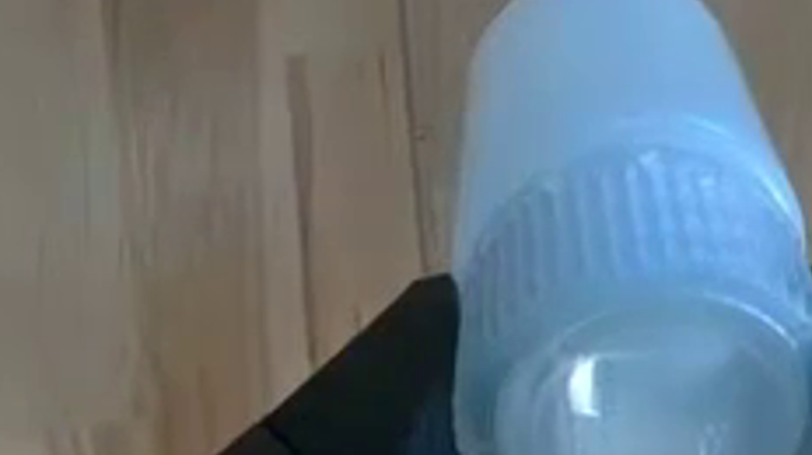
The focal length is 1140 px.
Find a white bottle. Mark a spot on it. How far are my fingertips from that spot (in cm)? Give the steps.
Where the fingertips would meet: pixel (639, 323), depth ≈ 10.9 cm
White bottle: pixel (652, 376), depth ≈ 8.4 cm
Ahead = object depth - fingertip depth = 8.4 - 10.9 = -2.5 cm
Right of the fingertips ≈ -0.1 cm
Down from the fingertips ≈ 0.0 cm
Straight-line distance = √(ahead² + right² + down²) = √((-2.5)² + (-0.1)² + 0.0²) = 2.5 cm
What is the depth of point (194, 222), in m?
0.298
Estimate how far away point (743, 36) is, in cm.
15.3
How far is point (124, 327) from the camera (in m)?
0.301
